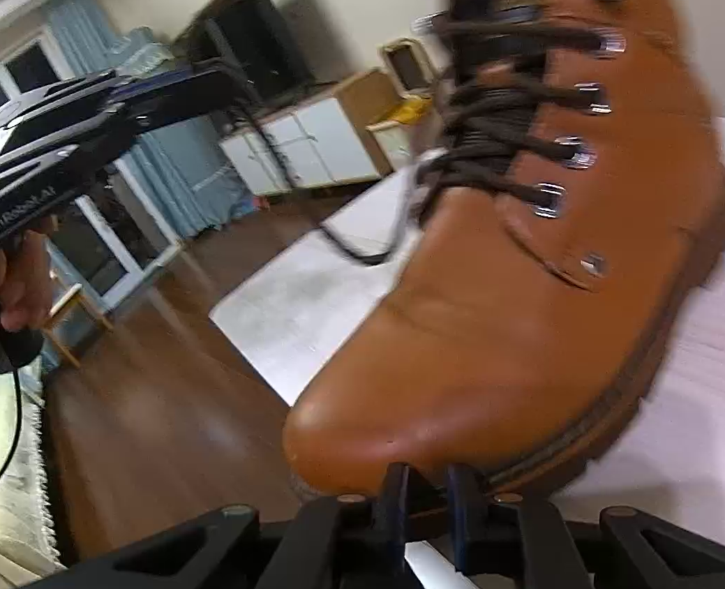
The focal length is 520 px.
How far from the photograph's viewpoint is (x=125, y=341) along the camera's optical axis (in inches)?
119.88

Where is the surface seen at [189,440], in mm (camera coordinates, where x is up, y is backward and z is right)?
(-504, -1734, -631)

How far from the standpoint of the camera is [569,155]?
0.133 m

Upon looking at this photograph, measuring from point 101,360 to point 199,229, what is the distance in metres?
1.346

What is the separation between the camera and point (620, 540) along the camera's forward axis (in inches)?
2.60

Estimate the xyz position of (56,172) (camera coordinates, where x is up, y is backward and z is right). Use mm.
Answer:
(47, -162, -112)

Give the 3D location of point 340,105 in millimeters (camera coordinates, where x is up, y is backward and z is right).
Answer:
(878, -2290, -119)

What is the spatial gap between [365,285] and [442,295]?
222 mm

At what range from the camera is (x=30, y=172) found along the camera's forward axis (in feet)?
0.530

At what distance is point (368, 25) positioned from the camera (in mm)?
2248

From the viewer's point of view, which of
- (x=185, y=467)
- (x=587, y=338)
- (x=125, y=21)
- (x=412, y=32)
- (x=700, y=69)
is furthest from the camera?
(x=125, y=21)

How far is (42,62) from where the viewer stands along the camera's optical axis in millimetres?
3313

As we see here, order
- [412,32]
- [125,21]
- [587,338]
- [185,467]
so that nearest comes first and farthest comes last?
1. [587,338]
2. [185,467]
3. [412,32]
4. [125,21]

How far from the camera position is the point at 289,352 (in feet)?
1.125

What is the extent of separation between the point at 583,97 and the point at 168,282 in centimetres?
367.8

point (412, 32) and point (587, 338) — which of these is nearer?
point (587, 338)

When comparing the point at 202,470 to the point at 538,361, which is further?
the point at 202,470

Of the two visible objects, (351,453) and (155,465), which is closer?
(351,453)

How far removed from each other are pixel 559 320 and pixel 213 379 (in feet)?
6.599

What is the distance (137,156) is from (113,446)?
8.070ft

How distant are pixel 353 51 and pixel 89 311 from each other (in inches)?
104.91

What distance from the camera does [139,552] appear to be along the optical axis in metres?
0.067

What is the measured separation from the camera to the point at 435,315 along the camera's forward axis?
14.3cm
